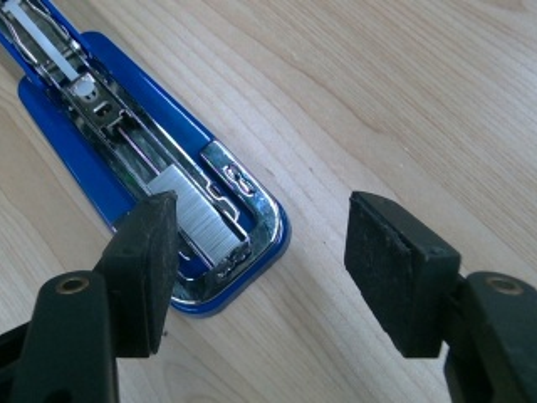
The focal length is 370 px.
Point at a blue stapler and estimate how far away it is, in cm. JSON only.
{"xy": [136, 150], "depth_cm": 14.3}
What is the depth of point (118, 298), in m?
0.07
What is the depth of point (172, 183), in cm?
13.7
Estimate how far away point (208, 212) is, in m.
0.13
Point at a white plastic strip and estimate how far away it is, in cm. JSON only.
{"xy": [66, 69], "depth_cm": 14.0}
